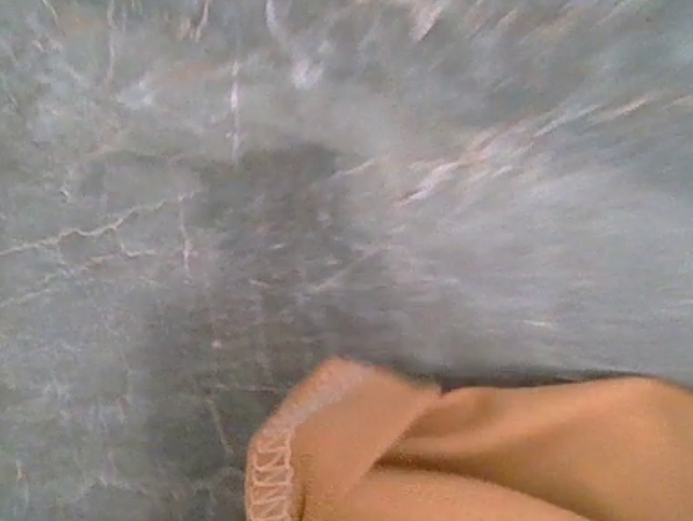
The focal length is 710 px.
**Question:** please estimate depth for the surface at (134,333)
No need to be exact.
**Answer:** 142 mm

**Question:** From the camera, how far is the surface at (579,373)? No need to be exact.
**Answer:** 152 mm

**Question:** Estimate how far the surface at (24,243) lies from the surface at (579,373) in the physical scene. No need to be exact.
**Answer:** 117 mm

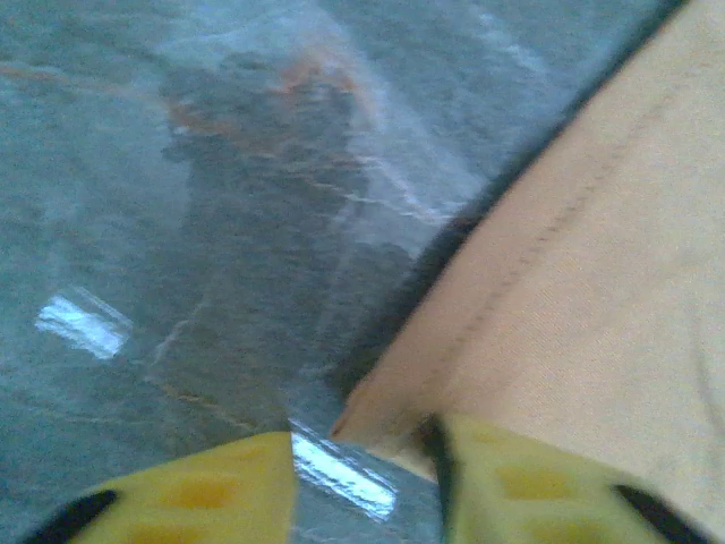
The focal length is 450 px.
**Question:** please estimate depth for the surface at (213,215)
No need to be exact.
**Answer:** 77 mm

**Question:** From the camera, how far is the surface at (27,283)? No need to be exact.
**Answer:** 74 mm

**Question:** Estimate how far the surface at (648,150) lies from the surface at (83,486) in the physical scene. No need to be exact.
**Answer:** 131 mm

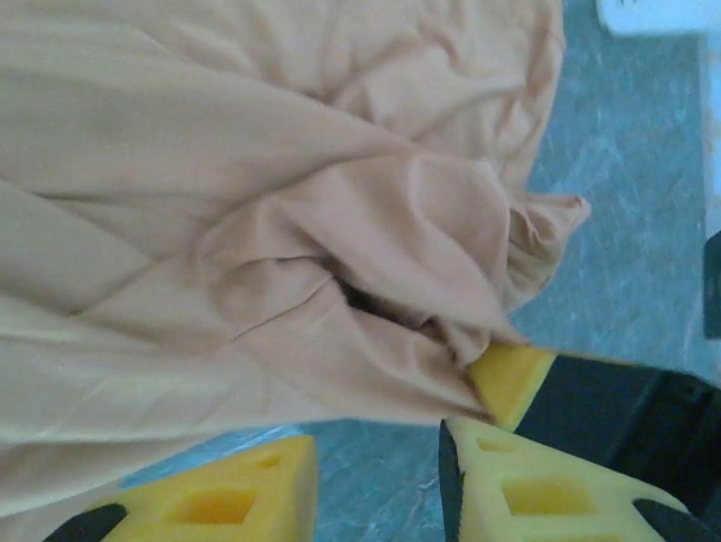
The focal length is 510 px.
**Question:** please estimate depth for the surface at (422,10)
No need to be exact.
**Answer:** 256 mm

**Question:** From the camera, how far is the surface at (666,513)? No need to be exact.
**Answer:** 60 mm

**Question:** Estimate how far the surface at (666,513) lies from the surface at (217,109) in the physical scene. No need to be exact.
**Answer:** 193 mm

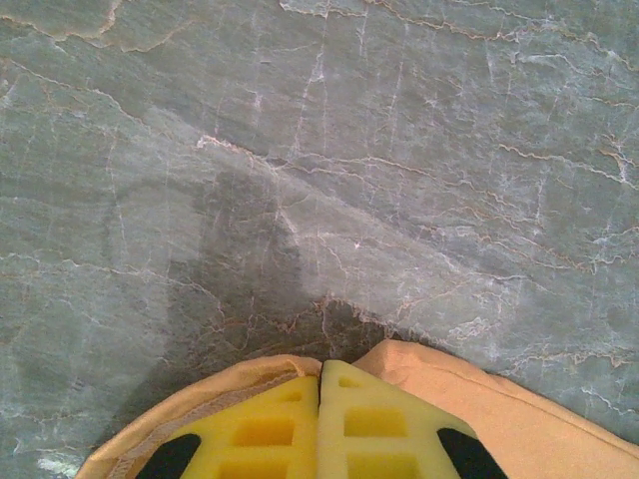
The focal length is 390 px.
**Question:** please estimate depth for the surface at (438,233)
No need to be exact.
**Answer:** 171 mm

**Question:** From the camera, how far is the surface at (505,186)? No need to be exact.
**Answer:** 176 mm

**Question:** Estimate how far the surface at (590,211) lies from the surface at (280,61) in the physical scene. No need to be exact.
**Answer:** 159 mm

